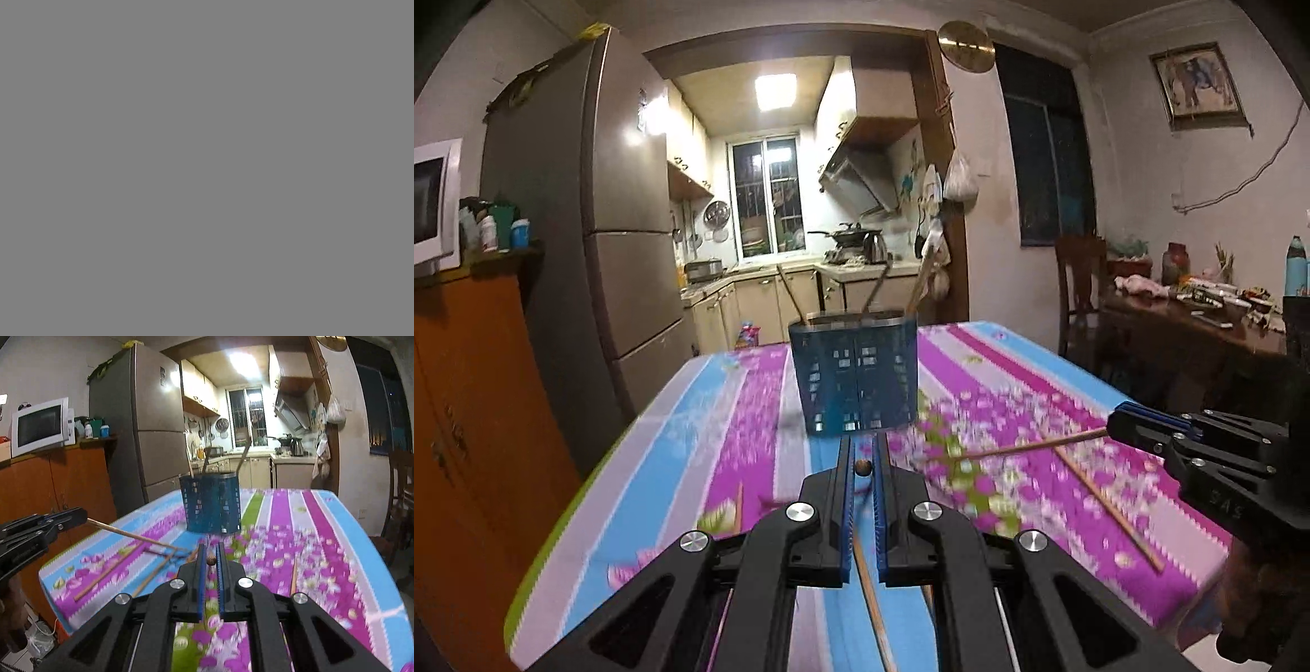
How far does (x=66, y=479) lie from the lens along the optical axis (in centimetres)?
73.7

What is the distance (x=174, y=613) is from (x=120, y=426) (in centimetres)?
122.4

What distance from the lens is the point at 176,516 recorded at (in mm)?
572

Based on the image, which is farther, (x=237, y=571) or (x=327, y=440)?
(x=327, y=440)

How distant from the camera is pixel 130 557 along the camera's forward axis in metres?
0.36

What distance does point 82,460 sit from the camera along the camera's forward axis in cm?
83.1

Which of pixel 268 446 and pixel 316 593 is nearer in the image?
pixel 316 593

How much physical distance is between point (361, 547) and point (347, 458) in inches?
51.76

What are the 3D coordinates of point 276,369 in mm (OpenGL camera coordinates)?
(753, 1494, -1403)

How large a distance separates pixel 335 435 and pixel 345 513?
1140mm

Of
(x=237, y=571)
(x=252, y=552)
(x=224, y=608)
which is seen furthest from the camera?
(x=252, y=552)

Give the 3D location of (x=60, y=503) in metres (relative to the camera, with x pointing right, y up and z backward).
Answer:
(-0.787, 0.005, -0.702)

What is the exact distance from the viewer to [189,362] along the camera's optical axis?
1.97m

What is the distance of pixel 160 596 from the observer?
0.228ft

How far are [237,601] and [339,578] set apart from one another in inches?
9.94

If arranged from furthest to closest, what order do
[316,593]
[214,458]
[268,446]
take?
[268,446], [214,458], [316,593]

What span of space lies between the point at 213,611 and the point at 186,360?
8.931 ft

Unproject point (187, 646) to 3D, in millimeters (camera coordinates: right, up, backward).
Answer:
(-25, -166, -155)

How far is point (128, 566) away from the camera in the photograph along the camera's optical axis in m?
0.32

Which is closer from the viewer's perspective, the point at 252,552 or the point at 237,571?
the point at 237,571

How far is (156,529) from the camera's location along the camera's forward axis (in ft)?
1.60

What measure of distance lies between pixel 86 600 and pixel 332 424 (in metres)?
1.76

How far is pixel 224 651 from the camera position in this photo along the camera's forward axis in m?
0.14
